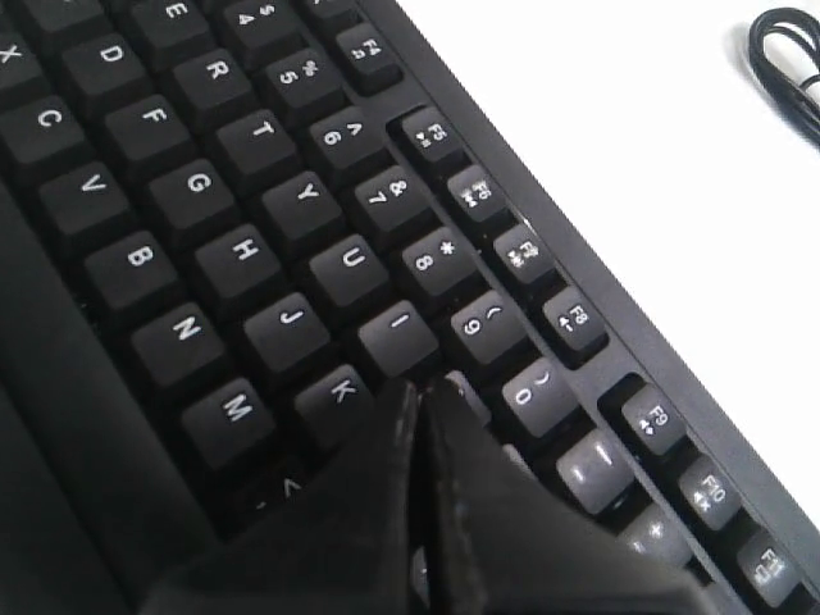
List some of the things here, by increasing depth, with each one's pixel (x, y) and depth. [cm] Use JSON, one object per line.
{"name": "black computer keyboard", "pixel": [226, 226], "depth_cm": 14.0}
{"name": "coiled black cable", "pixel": [792, 99], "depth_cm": 22.3}

